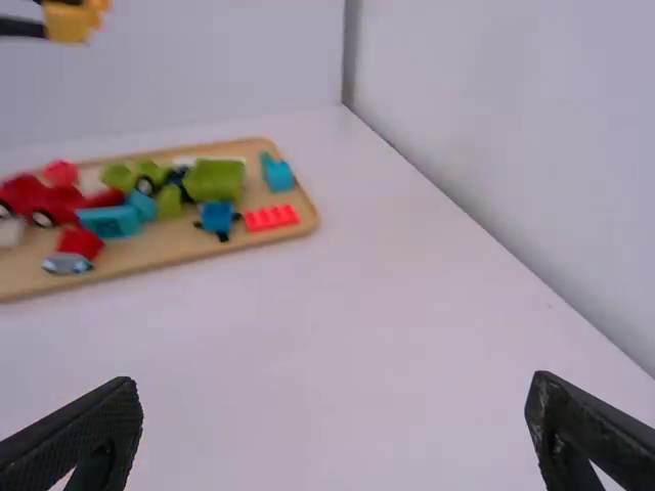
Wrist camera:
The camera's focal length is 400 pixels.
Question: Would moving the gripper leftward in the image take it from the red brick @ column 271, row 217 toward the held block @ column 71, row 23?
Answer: yes

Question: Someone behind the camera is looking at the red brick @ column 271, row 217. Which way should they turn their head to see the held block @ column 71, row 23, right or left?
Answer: left

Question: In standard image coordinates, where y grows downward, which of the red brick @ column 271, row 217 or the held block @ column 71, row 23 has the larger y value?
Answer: the red brick

